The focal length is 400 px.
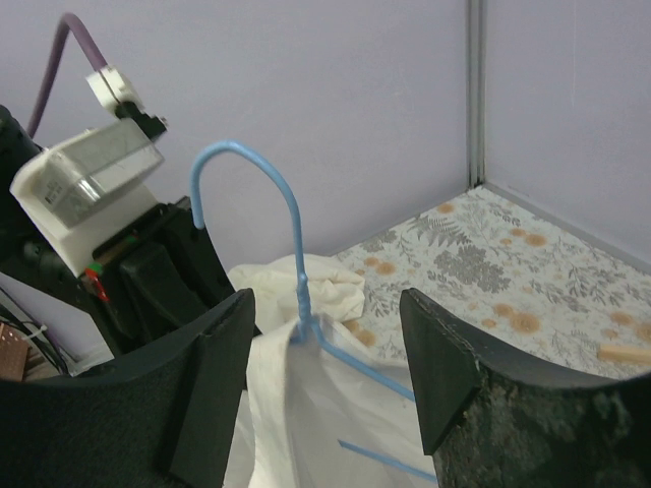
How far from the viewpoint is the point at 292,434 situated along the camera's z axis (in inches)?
7.51

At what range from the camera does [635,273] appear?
2.230 ft

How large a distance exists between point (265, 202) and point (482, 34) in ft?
1.845

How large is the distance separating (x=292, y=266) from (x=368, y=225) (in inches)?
9.94

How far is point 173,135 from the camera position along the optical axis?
0.681 meters

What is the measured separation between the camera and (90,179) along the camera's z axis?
0.158m

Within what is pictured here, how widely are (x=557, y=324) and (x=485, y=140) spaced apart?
0.488 m

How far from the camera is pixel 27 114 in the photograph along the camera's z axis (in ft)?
1.894

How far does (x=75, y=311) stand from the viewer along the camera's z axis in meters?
0.769

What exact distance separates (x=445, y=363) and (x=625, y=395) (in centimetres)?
5.5

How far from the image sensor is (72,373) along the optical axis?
77.7cm

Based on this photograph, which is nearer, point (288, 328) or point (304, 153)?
point (288, 328)

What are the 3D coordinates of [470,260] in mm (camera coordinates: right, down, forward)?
(281, 24, 789)

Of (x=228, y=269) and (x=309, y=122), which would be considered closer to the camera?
(x=309, y=122)

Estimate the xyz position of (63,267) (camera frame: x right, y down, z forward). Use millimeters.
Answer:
(-155, 11, 230)

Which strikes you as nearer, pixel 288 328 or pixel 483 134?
pixel 288 328

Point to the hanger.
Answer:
[295,234]

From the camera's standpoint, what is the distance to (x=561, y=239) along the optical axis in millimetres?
781
